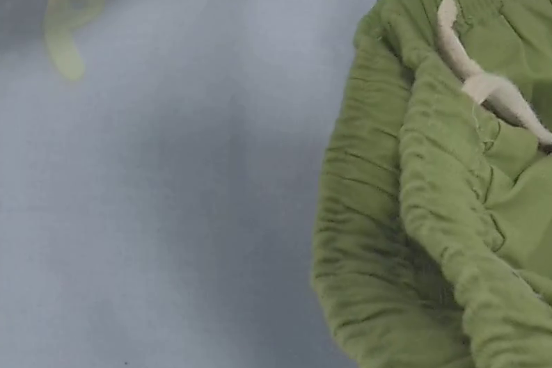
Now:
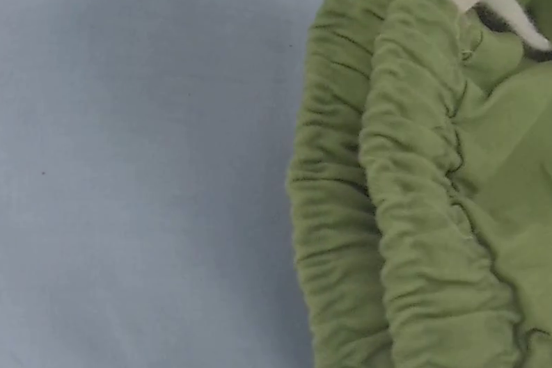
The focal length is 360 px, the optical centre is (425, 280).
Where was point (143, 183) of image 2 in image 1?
out of view
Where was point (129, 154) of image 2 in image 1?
[202, 345]
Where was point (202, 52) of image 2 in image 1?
[259, 244]
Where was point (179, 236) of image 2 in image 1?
out of view
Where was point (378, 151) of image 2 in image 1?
moved
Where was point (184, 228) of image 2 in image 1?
out of view
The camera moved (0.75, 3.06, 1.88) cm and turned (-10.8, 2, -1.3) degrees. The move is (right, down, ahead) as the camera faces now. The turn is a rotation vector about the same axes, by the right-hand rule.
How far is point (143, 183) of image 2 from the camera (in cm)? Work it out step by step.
Same point in image 1: out of view, so can't triangulate
Depth ≈ 7.3 cm
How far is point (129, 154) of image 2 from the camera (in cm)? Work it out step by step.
Same point in image 1: (202, 345)
Lens distortion: too large to triangulate
Depth ≈ 7.0 cm
